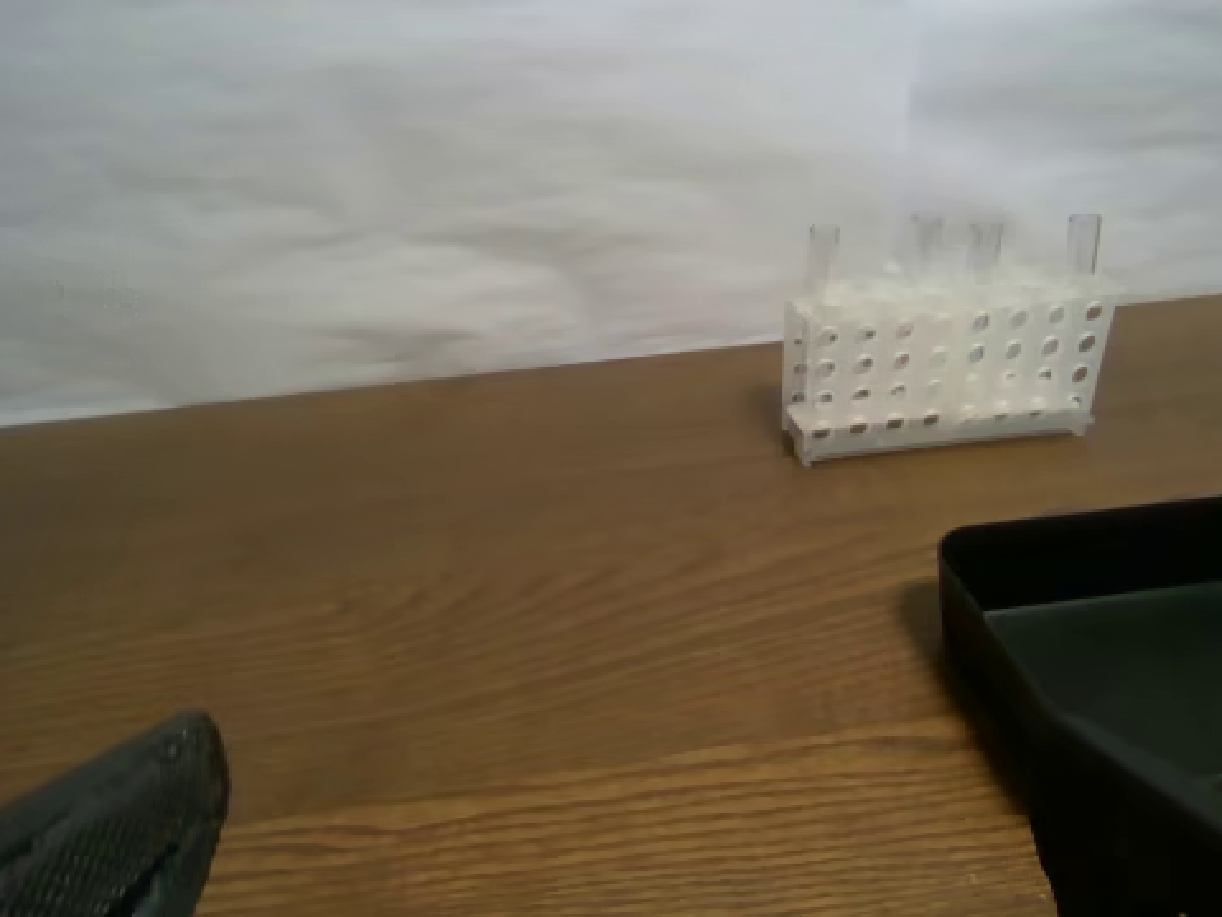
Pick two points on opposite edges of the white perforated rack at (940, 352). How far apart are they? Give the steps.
Actual size ≈ 18.4 cm
Opposite edges: (785, 347), (1111, 315)
Size in the image = √((1111 − 785)² + (347 − 315)²) = 328 px
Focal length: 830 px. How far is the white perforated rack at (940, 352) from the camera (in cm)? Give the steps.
Depth = focal length × actual size / size in the image = 830 × 18.4 / 328 = 46.6 cm
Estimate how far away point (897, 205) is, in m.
0.607
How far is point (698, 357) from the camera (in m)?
0.634
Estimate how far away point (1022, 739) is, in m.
0.289
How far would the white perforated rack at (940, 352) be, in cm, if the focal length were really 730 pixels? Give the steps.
Depth = focal length × actual size / size in the image = 730 × 18.4 / 328 = 41.0 cm
